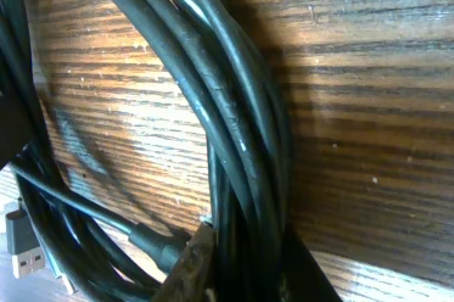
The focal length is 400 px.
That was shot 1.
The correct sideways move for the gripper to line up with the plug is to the left.
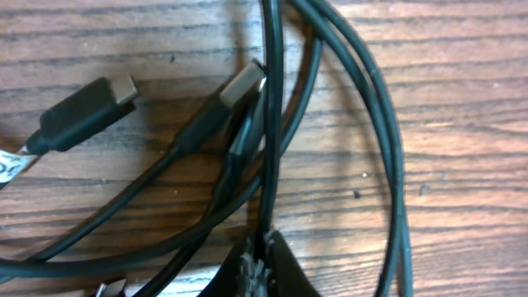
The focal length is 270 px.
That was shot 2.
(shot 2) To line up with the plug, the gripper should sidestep left.
